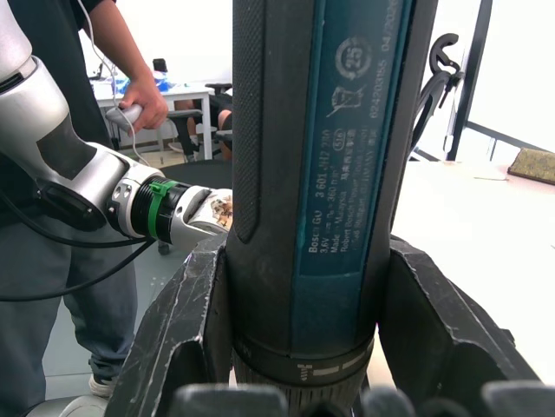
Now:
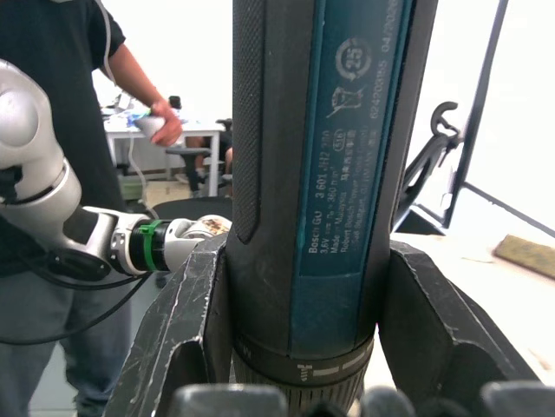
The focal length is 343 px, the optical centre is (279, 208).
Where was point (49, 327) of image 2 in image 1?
[50, 284]
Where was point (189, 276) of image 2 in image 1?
on the gripper
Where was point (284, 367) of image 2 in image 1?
on the gripper
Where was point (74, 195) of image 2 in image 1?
[52, 105]
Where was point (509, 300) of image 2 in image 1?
[529, 210]
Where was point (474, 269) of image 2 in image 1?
[489, 187]
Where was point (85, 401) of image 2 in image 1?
[99, 362]
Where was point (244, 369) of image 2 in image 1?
on the gripper
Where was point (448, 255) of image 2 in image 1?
[460, 177]
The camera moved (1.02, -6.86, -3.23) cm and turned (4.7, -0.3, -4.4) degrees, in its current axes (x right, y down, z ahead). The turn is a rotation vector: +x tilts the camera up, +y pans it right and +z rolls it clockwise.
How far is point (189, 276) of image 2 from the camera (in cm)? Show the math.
Match in image 1: it moves with the camera, so can't triangulate
Depth by eye: about 7.0 cm
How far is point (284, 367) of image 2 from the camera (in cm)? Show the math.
Match in image 1: it moves with the camera, so can't triangulate
Depth by eye: about 7.8 cm
